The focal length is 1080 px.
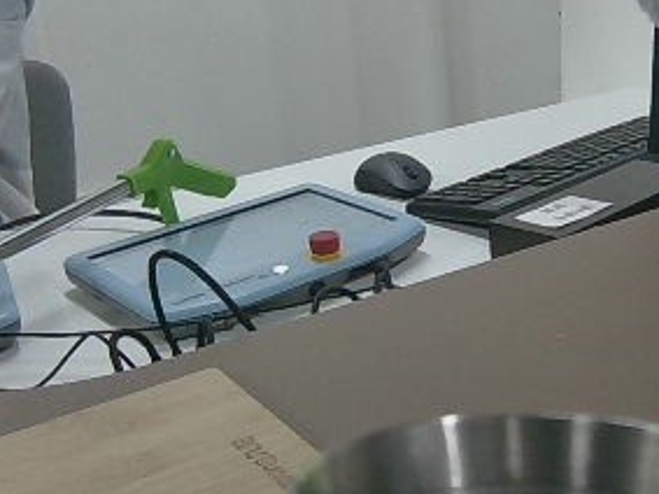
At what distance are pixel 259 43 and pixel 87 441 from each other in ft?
7.642

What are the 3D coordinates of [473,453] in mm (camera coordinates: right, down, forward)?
(26, 37, 192)

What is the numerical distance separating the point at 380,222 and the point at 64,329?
320 millimetres

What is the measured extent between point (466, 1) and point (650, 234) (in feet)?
6.159

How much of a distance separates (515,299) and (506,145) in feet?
2.537

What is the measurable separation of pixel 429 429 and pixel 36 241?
0.860 meters

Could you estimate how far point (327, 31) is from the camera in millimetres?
2869

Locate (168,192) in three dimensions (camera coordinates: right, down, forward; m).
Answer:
(-0.163, -0.056, 1.129)

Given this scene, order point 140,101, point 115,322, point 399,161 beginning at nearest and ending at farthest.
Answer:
point 115,322, point 399,161, point 140,101

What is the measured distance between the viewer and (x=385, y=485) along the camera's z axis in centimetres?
18.9

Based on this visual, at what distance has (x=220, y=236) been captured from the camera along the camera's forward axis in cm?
110.6

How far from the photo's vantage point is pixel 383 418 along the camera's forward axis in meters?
0.559

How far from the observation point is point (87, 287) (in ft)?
3.441

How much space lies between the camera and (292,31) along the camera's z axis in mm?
2821

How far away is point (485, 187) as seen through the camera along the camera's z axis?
1192 mm

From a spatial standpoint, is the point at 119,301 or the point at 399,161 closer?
the point at 119,301

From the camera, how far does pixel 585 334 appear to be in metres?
0.630

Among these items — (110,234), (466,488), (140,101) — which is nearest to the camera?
(466,488)

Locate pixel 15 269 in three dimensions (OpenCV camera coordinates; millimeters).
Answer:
(-320, 23, 1145)

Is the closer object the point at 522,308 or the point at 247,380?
the point at 247,380

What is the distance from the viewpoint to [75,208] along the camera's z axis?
105.1cm

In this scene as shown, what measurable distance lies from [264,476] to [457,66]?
226.3 cm

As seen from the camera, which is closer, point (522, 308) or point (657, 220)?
point (522, 308)
